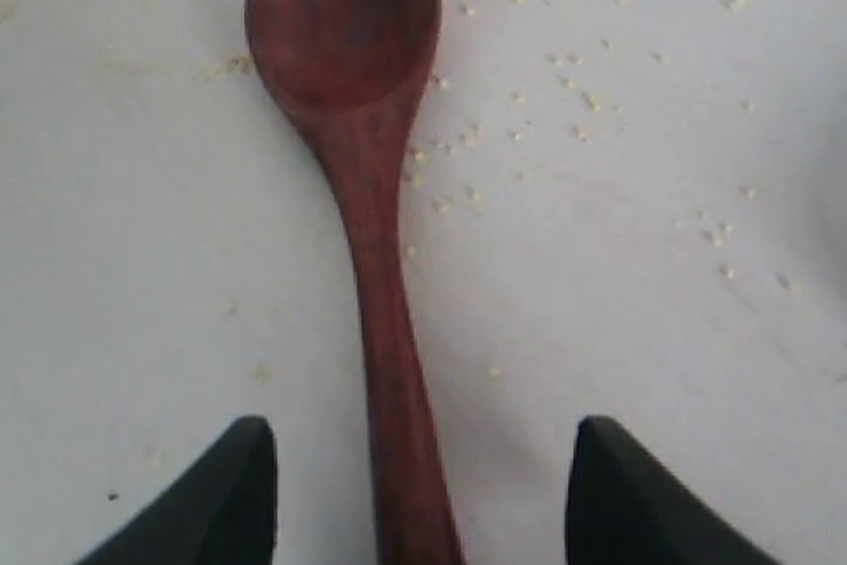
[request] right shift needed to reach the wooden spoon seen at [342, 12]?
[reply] no
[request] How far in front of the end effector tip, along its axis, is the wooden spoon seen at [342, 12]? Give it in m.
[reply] Roughly 0.08 meters ahead of the tips.
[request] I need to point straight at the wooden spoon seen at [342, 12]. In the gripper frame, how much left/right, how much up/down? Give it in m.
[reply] Go 0.02 meters left and 0.06 meters up.
